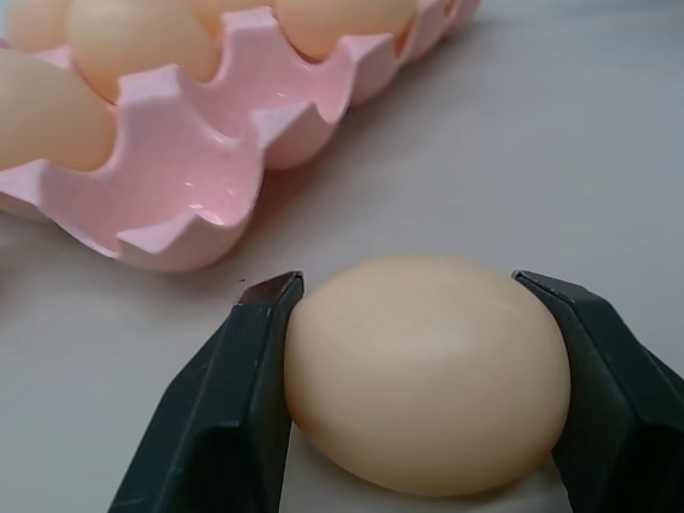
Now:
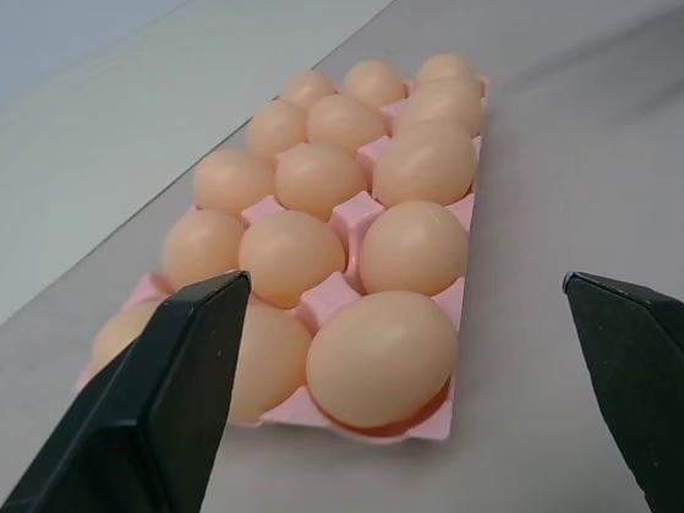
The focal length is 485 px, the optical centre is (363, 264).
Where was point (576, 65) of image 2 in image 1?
[621, 8]
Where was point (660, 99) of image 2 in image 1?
out of view
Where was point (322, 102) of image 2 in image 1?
out of view
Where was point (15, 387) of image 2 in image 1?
out of view
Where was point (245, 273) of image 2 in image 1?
on the gripper
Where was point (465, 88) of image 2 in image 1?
out of view
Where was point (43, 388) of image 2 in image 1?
out of view
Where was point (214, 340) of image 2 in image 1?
on the gripper
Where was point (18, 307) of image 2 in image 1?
out of view
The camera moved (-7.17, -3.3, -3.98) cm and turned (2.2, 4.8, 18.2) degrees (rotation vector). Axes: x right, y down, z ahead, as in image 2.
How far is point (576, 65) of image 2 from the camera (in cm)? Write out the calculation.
Same point in image 1: (621, 8)
Lens distortion: small
Without the rotation = (621, 8) rotated by (-2.2, -4.8, -18.2) degrees = (483, -19)
Parallax in x = 483 - 576 = -93 px
Pixels from centre = 483 - 363 = 120 px
Depth = (focal length * move right - pixels from centre * move ahead) / parallax = (485 * (-7.17) - 120 * (-3.98)) / (-93) = (-3477.45 - (-477.6)) / (-93) = -2999.85 / (-93) = 32.3 cm
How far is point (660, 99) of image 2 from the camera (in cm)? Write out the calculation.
Same point in image 1: out of view, so can't triangulate
Depth by eye ~ 27.2 cm
